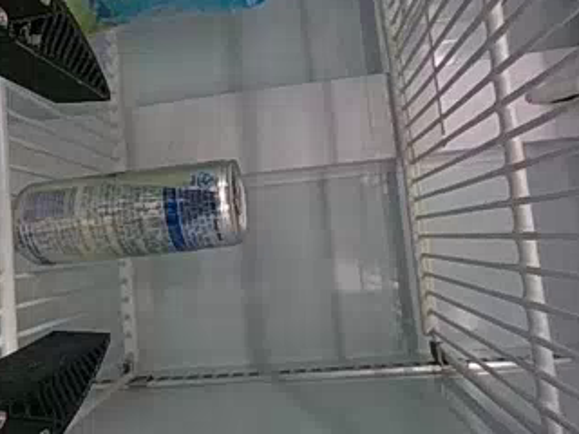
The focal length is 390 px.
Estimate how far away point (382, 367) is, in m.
0.334
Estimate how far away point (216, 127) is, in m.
0.395
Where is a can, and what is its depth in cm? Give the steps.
Pixel: (136, 212)
Edges: (125, 173), (135, 255)
Apparent span = sqrt((135 - 125)**2 + (255 - 173)**2) = 83 px
True span ~ 4.8 cm
Depth = focal length * true span / apparent span = 390 * 4.8 / 83 = 22.6 cm
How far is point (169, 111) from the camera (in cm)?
40.2
